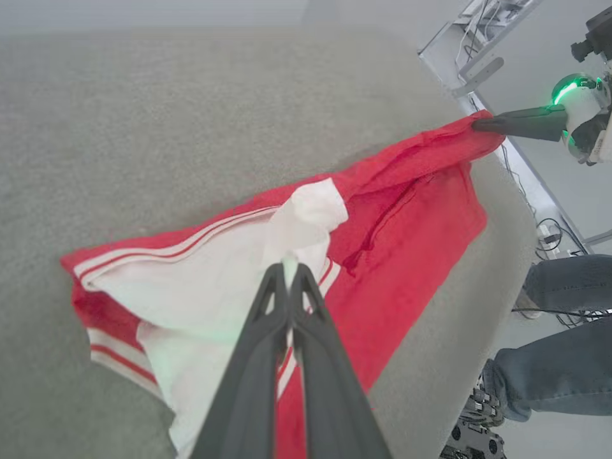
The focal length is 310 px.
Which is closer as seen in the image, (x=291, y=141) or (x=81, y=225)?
(x=81, y=225)

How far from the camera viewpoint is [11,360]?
15.3cm

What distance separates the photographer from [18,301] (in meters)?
0.16

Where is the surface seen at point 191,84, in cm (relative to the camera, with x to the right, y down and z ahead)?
(-11.2, -14.2, 28.8)

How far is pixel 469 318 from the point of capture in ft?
1.15

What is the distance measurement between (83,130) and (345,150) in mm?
255

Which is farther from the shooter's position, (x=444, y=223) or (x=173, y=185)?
(x=444, y=223)

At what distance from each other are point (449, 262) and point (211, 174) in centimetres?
28.1

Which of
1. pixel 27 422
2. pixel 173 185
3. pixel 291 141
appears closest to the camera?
pixel 27 422

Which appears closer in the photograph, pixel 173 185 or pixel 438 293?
pixel 173 185

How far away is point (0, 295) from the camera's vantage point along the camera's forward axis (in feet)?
0.53

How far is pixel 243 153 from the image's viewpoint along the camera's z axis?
0.28 meters

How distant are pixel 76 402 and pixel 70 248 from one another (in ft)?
0.29

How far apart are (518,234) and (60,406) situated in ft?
1.82

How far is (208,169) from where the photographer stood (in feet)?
0.84

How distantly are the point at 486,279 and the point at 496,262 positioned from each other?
42 millimetres

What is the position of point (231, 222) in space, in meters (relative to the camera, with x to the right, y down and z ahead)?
(-0.056, -0.006, 0.231)

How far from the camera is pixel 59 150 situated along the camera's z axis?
209 millimetres

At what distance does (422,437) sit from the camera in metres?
0.27

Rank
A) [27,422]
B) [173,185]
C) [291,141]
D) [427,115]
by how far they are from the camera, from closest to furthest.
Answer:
[27,422] → [173,185] → [291,141] → [427,115]

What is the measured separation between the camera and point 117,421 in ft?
0.54

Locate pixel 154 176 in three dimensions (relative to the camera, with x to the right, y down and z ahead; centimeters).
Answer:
(-11.8, -4.1, 23.2)

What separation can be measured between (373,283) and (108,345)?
8.42 inches
